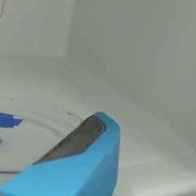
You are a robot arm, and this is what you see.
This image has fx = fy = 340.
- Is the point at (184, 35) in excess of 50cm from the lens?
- No.
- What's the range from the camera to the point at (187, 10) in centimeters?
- 26.1cm.
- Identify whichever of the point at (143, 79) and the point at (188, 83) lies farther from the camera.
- The point at (143, 79).
